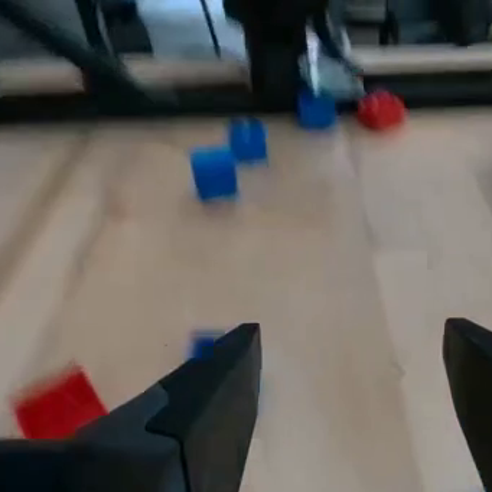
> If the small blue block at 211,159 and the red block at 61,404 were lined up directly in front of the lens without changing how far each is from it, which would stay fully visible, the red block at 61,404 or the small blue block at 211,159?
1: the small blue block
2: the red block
2
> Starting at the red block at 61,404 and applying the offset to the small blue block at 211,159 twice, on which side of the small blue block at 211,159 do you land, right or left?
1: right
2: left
1
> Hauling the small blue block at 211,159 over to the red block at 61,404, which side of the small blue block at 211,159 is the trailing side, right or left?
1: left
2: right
2
